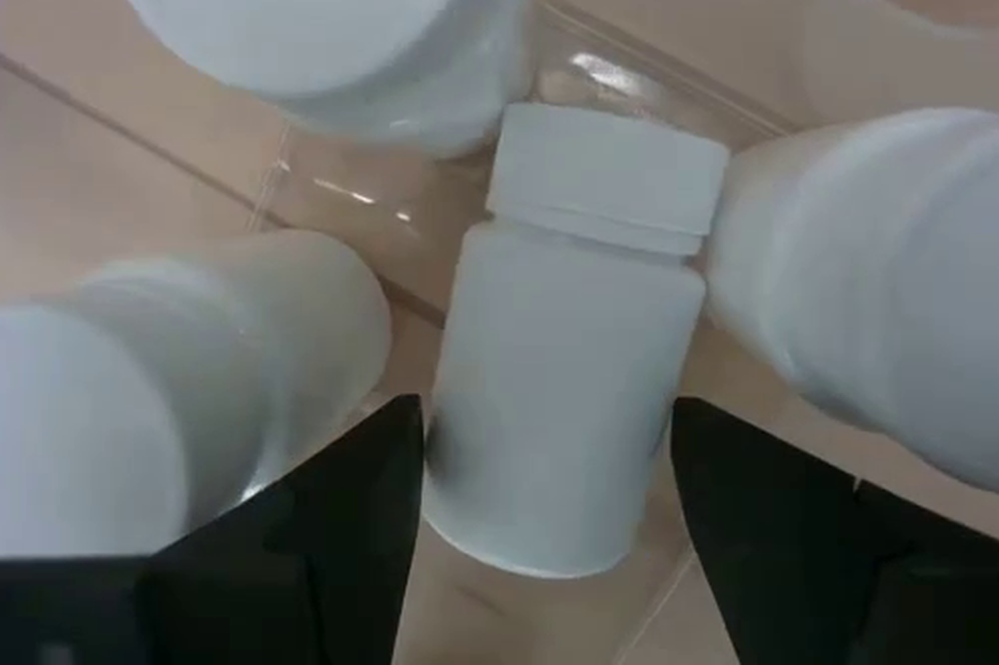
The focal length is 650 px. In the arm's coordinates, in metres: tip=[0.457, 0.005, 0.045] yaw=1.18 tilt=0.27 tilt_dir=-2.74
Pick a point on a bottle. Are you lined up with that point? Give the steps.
Bottle: pixel (576, 302)
Going straight down, the gripper lands at: (550, 424)
Offset right in the picture: about 0.005 m
Offset up in the picture: about 0.022 m
Picture right, in the arm's axes = (cos(yaw), sin(yaw)) = (cos(1.18), sin(1.18)) = (0.381, 0.925)
Picture up, in the arm's axes = (-sin(yaw), cos(yaw)) = (-0.925, 0.381)
Move = offset right * picture right + offset up * picture up = 0.005 * (0.381, 0.925) + 0.022 * (-0.925, 0.381) = (-0.018, 0.013) m
Target = tip + move = (0.457, 0.005) + (-0.018, 0.013) = (0.439, 0.018) m
Length of the move = sqrt((-0.018)^2 + 0.013^2) = 0.022 m
Lined up (within 0.02 m)? 0.022 >= 0.02, so no
